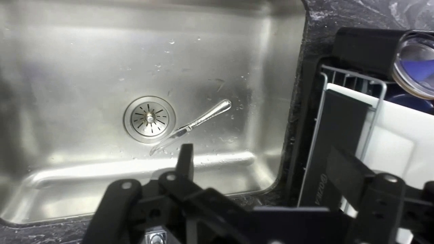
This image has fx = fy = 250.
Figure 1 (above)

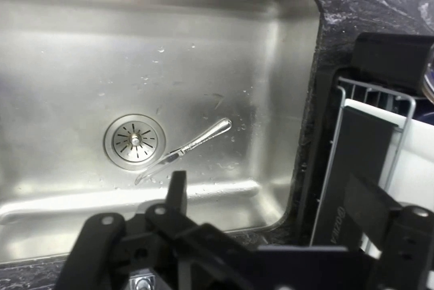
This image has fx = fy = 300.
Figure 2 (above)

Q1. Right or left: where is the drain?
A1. Left.

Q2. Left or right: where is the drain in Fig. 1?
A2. Left.

